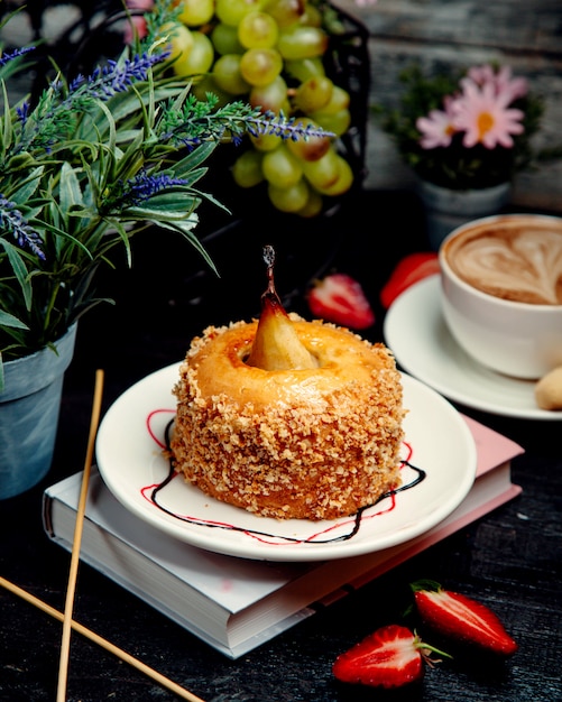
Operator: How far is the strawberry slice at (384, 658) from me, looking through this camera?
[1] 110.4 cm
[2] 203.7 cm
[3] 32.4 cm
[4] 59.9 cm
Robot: 4
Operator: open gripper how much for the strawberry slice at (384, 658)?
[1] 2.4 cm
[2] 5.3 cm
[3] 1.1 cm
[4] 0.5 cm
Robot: 1
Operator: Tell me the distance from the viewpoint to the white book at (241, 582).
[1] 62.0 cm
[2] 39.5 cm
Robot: 1
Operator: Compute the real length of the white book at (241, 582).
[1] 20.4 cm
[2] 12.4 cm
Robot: 1
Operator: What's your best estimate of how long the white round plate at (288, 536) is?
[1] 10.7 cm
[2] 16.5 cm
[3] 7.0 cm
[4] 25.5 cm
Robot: 2
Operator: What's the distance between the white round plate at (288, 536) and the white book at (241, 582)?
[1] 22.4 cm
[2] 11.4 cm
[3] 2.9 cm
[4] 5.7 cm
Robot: 3
